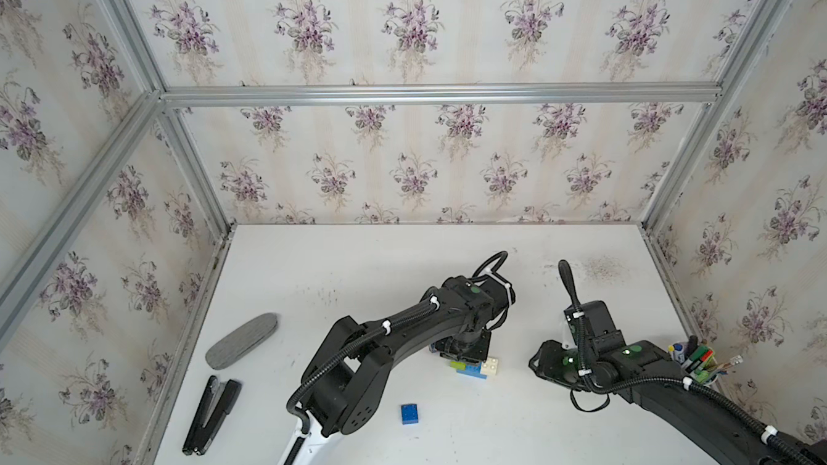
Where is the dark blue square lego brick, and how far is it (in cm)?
(409, 411), 87.8 cm
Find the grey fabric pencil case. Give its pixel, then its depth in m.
(235, 344), 0.946 m
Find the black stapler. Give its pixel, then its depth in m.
(220, 398), 0.881 m
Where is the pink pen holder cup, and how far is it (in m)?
(700, 364), 0.848 m
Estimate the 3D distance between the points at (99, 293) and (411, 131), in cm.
70.9
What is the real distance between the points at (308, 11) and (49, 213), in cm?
56.5
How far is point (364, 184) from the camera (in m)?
1.162
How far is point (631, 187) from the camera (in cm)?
118.4
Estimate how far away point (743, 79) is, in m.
0.924
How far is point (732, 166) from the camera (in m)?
0.972
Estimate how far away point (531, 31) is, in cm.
90.1
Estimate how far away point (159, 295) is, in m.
0.984
